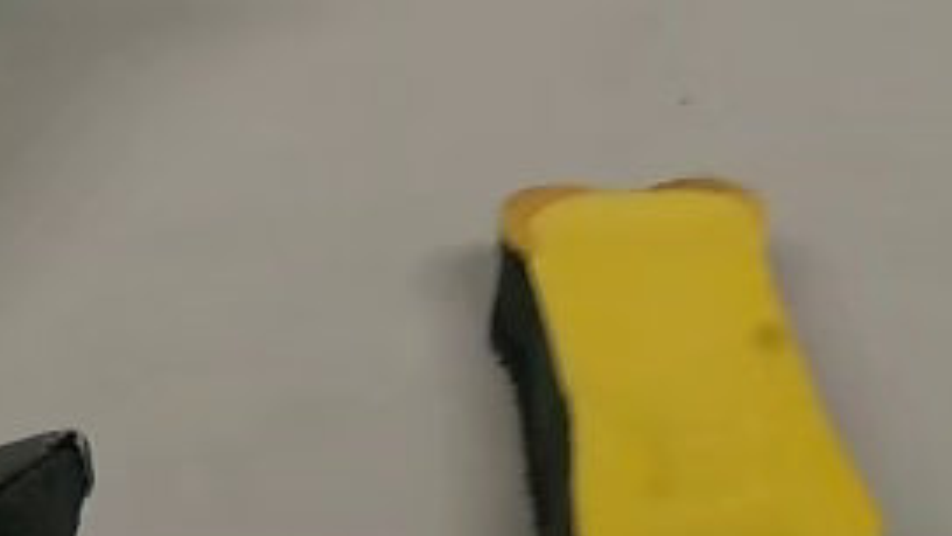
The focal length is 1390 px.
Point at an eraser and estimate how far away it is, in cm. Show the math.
Location: (687, 429)
Opposite edges: (522, 451), (823, 405)
Apparent size = √((823 - 522)² + (451 - 405)²) = 304 px
Physical size ≈ 3.6 cm
Depth = focal length · physical size / apparent size = 1390 · 3.6 / 304 = 16.5 cm
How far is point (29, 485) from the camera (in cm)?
9.0
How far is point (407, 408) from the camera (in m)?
0.184
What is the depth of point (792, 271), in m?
0.203
